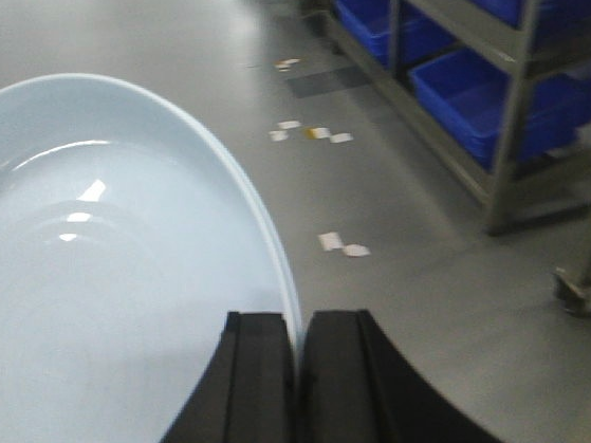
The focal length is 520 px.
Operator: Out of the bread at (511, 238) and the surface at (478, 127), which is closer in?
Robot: not found
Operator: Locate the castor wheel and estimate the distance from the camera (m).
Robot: (576, 289), 1.25 meters
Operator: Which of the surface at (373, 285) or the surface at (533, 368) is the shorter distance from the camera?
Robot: surface at (533, 368)
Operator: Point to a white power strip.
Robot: not in this picture
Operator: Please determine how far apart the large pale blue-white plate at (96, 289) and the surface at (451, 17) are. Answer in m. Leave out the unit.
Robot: 1.35
